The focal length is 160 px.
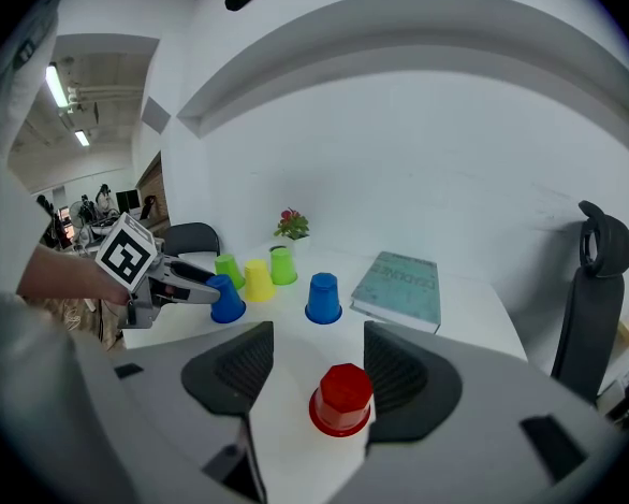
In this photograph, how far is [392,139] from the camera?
357mm

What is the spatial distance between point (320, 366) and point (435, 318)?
20.8 cm

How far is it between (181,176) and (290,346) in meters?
1.16

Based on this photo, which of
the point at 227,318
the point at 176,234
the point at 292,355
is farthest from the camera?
the point at 176,234

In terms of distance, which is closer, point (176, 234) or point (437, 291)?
point (437, 291)

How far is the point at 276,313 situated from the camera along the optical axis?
1.027 feet

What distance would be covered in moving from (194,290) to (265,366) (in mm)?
200

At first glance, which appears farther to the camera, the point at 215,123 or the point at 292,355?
the point at 215,123

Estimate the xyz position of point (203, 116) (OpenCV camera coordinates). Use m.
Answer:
(-0.706, -0.841, 0.718)

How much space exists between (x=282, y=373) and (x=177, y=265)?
0.831 ft

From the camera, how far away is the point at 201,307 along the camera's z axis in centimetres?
31.3

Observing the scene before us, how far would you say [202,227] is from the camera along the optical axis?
3.006 feet

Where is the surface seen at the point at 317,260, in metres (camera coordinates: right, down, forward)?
(0.009, 0.027, 0.514)

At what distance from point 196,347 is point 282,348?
221 millimetres

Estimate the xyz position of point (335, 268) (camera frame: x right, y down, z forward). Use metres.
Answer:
(0.061, 0.047, 0.470)

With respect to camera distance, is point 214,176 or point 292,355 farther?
point 214,176

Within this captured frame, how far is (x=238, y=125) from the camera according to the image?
1.971 ft

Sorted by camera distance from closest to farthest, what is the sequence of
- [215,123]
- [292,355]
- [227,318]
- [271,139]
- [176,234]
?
1. [292,355]
2. [227,318]
3. [271,139]
4. [215,123]
5. [176,234]

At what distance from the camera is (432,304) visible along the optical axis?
265mm

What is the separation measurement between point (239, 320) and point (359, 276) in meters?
0.30

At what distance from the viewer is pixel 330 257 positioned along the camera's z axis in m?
0.53

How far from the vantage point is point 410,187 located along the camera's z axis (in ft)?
1.26

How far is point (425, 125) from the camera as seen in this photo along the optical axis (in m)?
0.30
